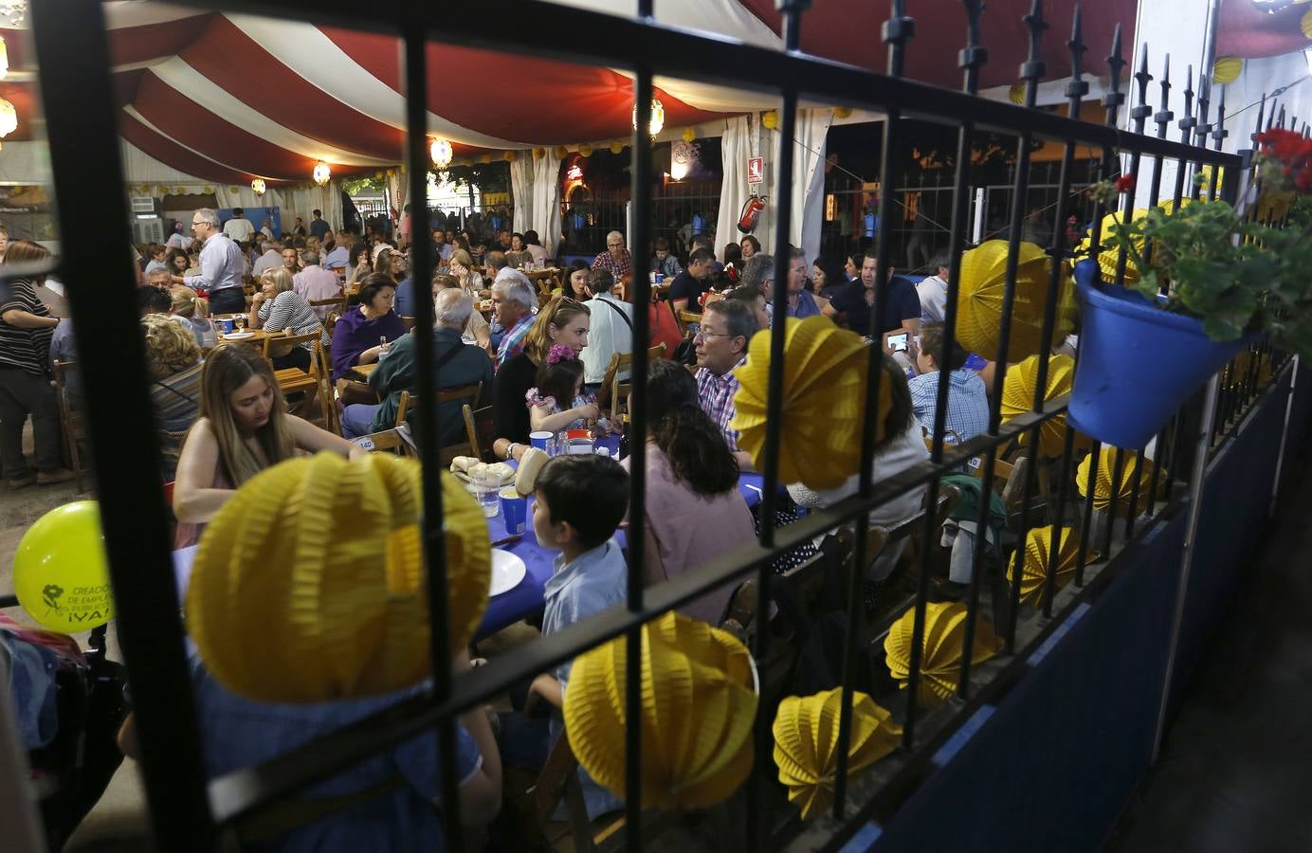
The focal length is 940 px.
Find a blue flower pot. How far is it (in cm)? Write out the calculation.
Pixel: (1135, 362)
Endpoints: (1133, 290), (1138, 447)
Apparent size = √((1138 - 1133)² + (447 - 290)²) = 157 px
Real size ≈ 20.2 cm
Distance from the camera = focal length × real size / apparent size = 940 × 20.2 / 157 = 120.9 cm
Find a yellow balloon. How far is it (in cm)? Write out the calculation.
Pixel: (64, 570)
Endpoints: (64, 504), (65, 633)
Apparent size = √((65 - 64)² + (633 - 504)²) = 129 px
Real size ≈ 24.8 cm
Distance from the camera = focal length × real size / apparent size = 940 × 24.8 / 129 = 180.7 cm
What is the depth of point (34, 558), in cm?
179.1
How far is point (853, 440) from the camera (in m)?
0.98
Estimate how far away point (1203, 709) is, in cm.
260.4
